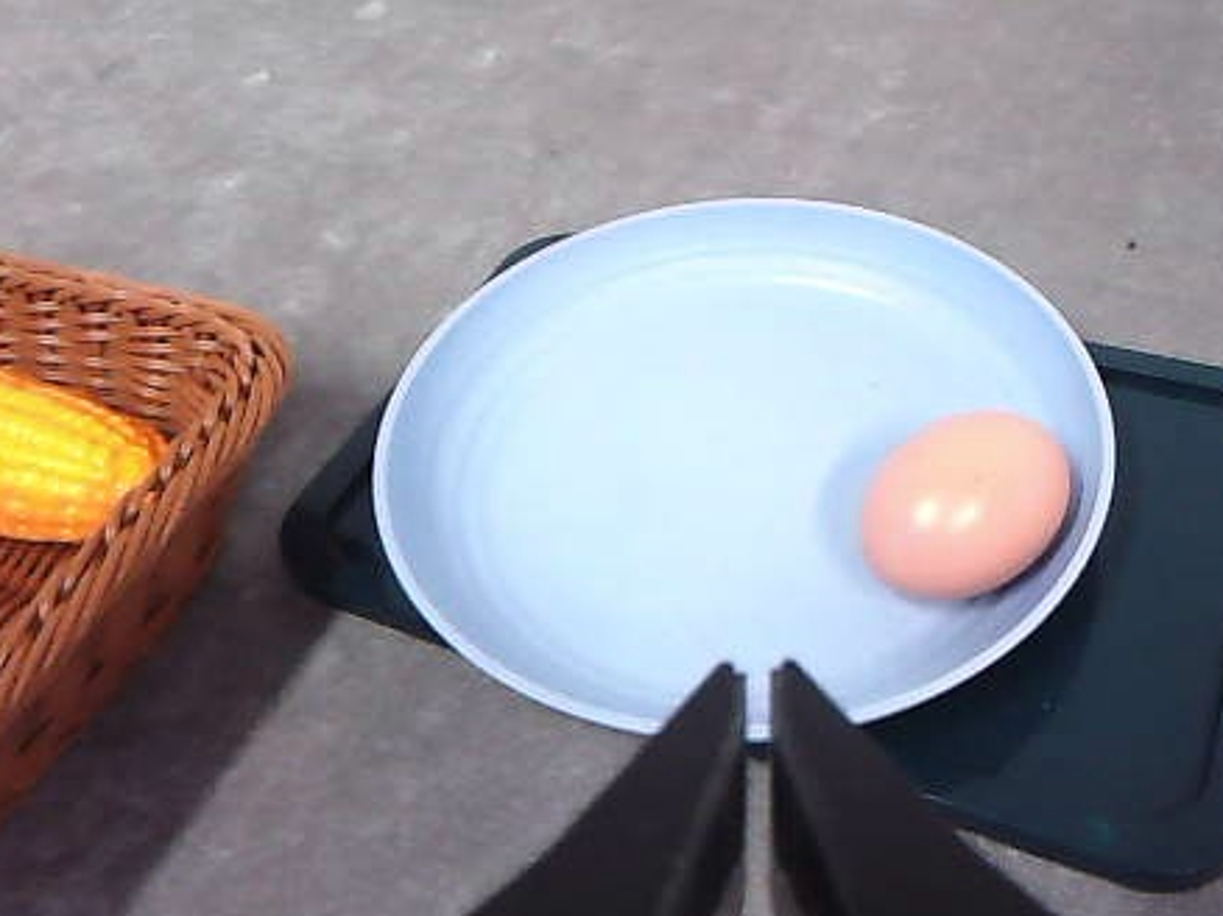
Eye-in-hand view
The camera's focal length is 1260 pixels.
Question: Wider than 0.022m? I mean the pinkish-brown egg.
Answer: yes

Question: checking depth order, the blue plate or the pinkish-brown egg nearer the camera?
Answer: the pinkish-brown egg

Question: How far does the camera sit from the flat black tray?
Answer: ~0.324m

